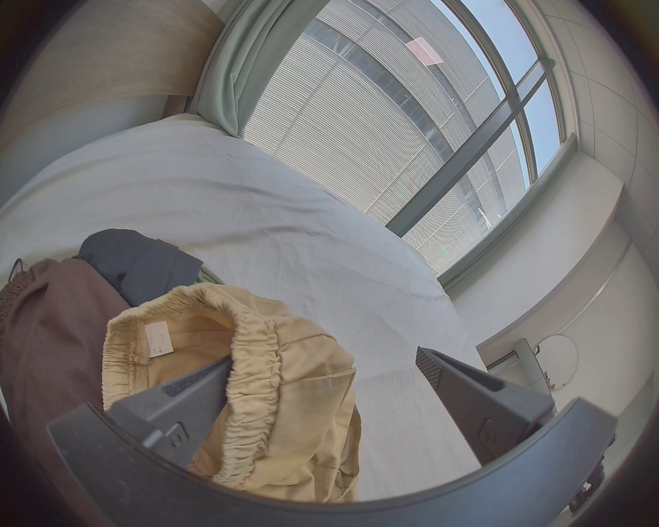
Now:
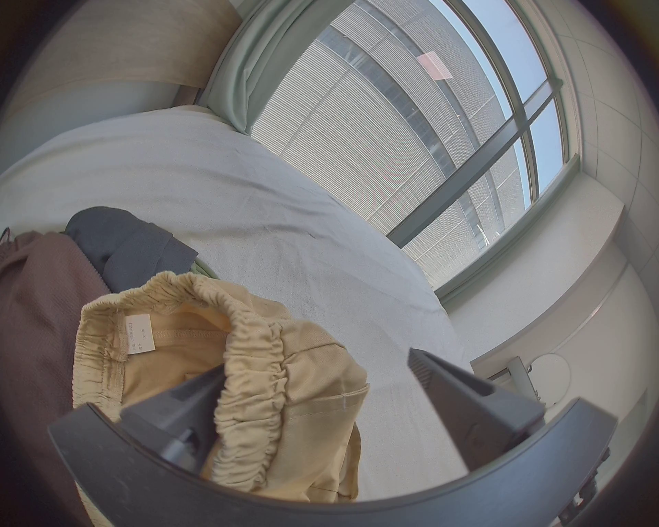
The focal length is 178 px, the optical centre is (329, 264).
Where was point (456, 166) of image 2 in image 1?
[453, 150]
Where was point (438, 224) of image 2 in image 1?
[436, 211]
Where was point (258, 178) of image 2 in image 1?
[253, 182]
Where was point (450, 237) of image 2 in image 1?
[450, 223]
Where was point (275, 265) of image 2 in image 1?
[275, 266]
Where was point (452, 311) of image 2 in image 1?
[456, 296]
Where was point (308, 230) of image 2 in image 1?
[305, 228]
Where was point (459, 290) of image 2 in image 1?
[463, 275]
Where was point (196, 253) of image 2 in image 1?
[201, 262]
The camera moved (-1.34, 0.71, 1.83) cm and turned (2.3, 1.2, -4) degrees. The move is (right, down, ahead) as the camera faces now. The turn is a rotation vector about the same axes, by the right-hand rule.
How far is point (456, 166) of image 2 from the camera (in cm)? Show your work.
Match in image 1: (453, 150)
Lens distortion: too large to triangulate
Depth by eye ≈ 109.9 cm
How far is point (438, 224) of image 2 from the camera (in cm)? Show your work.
Match in image 1: (436, 211)
Lens distortion: too large to triangulate
Depth by eye ≈ 133.8 cm
